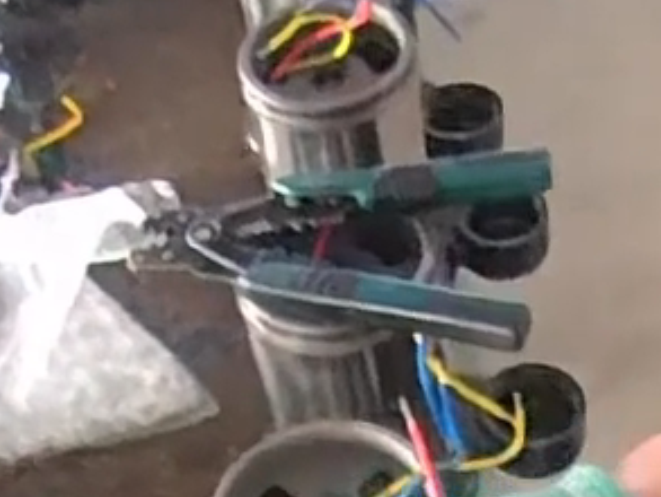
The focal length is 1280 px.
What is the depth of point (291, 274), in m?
0.534
